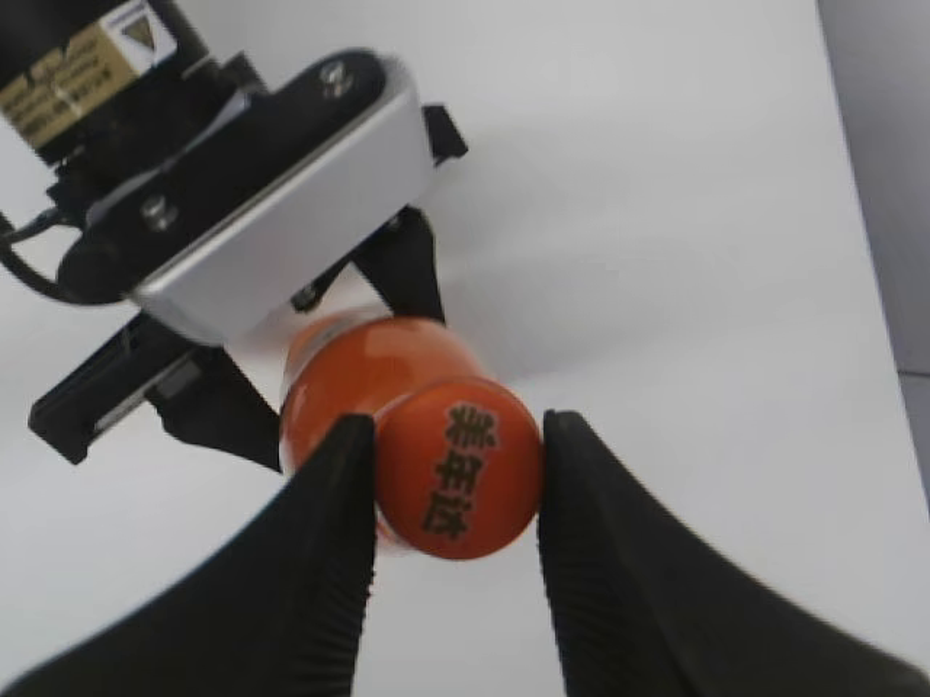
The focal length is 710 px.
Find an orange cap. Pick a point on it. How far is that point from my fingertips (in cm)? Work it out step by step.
Where the fingertips would meet: pixel (461, 471), depth ≈ 12.1 cm
Orange cap: pixel (459, 446), depth ≈ 11.3 cm
Ahead = object depth - fingertip depth = 11.3 - 12.1 = -0.8 cm
Right of the fingertips ≈ 0.0 cm
Down from the fingertips ≈ -0.6 cm
Straight-line distance = sqrt(ahead^2 + right^2 + down^2) = sqrt((-0.8)^2 + 0.0^2 + (-0.6)^2) = 1.0 cm
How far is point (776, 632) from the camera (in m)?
0.064
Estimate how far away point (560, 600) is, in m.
0.104
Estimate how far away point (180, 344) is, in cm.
22.4
